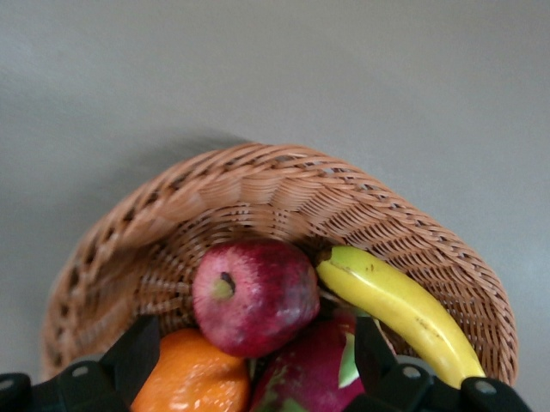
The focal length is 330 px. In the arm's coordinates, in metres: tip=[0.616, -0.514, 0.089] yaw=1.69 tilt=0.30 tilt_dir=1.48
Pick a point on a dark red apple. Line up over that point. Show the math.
Dark red apple: at (253, 296)
Where the gripper would land: (250, 322)
Offset right in the image ~ 0.002 m
Offset up in the image ~ 0.014 m
Image right, in the arm's axes = (cos(yaw), sin(yaw)) = (cos(1.69), sin(1.69)) = (-0.119, 0.993)
Image up, in the arm's axes = (-sin(yaw), cos(yaw)) = (-0.993, -0.119)
Move = offset right * image right + offset up * image up = 0.002 * (-0.119, 0.993) + 0.014 * (-0.993, -0.119) = (-0.014, 0.000) m
Goal = tip + move = (0.616, -0.514) + (-0.014, 0.000) = (0.602, -0.514) m
Distance to move = sqrt((-0.014)**2 + 0.000**2) = 0.014 m
Lined up before moving (within 0.02 m)? 0.014 < 0.02, so yes
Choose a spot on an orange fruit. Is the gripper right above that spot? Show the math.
Orange fruit: at (192, 378)
Where the gripper would land: (250, 322)
Offset right in the image ~ -0.031 m
Offset up in the image ~ -0.036 m
Image right, in the arm's axes = (cos(yaw), sin(yaw)) = (cos(1.69), sin(1.69)) = (-0.119, 0.993)
Image up, in the arm's axes = (-sin(yaw), cos(yaw)) = (-0.993, -0.119)
Move = offset right * image right + offset up * image up = -0.031 * (-0.119, 0.993) + (-0.036) * (-0.993, -0.119) = (0.039, -0.026) m
Goal = tip + move = (0.616, -0.514) + (0.039, -0.026) = (0.655, -0.540) m
Distance to move = sqrt(0.039**2 + (-0.026)**2) = 0.047 m
Lined up (within 0.02 m)? 0.047 >= 0.02, so no
